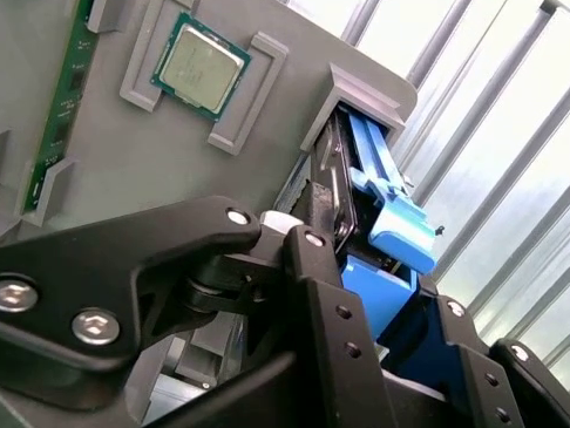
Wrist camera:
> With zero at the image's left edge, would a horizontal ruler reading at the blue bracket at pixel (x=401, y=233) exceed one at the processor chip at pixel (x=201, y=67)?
Yes
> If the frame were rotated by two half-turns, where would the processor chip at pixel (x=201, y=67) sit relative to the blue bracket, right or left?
Left
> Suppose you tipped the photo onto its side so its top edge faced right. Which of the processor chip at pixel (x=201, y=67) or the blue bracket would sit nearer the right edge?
The processor chip
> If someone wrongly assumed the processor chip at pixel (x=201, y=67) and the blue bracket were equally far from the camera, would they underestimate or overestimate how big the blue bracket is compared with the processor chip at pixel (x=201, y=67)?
Overestimate
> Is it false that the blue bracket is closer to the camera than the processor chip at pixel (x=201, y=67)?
No
